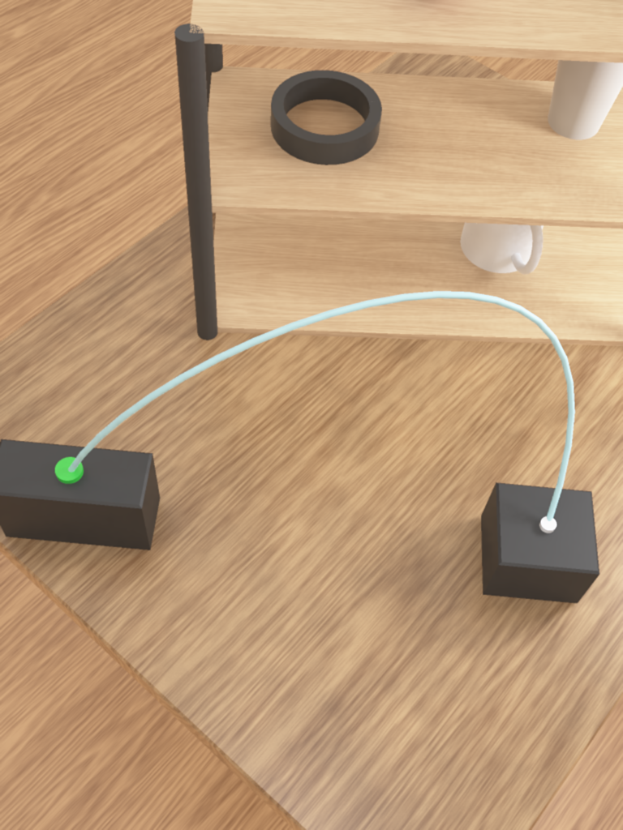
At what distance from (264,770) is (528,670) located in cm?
22.6

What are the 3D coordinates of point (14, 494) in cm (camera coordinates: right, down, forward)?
(-23.2, 6.2, 74.1)

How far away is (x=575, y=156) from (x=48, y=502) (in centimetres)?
54.6

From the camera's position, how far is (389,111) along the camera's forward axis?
2.860ft

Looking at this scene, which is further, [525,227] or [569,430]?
[525,227]

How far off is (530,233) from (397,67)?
0.36 m

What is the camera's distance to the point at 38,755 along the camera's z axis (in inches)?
53.18

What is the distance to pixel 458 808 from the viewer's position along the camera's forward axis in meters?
0.71

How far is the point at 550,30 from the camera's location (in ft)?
2.23

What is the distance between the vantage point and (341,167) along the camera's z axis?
828 mm

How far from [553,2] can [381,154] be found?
19.7 cm

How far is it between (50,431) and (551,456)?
0.46 metres

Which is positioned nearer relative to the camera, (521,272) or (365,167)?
(365,167)

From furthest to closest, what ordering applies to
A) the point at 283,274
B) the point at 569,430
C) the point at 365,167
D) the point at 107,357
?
the point at 283,274 > the point at 107,357 > the point at 365,167 > the point at 569,430

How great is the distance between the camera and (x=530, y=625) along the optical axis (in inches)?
31.11

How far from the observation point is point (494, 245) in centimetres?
96.0

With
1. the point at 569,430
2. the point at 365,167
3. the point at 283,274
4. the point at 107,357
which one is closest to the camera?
the point at 569,430

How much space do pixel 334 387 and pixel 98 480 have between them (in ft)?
0.85

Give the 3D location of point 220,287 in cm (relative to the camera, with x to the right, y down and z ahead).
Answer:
(-9.2, -12.9, 96.0)

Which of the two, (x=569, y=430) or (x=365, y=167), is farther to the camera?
(x=365, y=167)

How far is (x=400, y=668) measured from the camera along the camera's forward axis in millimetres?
764

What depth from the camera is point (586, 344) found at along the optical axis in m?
0.95

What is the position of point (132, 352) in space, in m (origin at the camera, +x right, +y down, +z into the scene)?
(-0.173, -0.060, 0.920)
